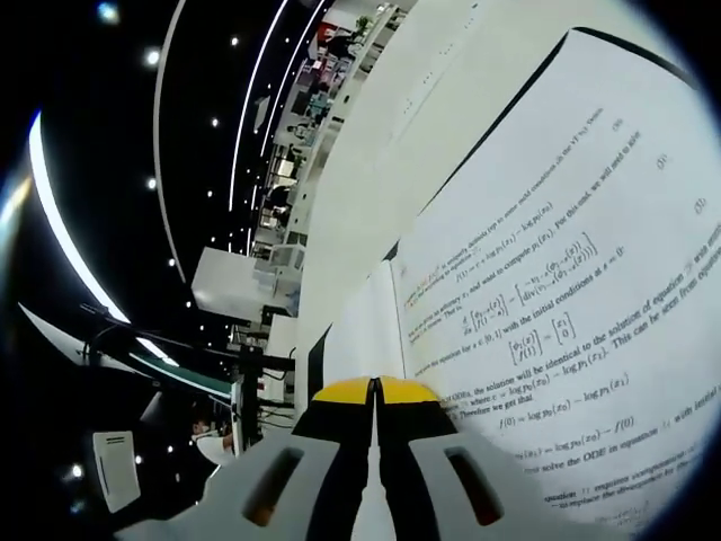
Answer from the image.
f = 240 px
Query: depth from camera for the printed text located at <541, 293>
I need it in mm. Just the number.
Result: 57
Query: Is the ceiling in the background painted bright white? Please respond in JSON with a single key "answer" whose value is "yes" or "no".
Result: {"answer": "no"}
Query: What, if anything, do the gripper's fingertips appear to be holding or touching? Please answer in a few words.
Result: No object is visibly held
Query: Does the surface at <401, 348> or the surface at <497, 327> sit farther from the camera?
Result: surface at <401, 348>
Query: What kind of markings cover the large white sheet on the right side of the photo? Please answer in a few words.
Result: Printed text and mathematical equations
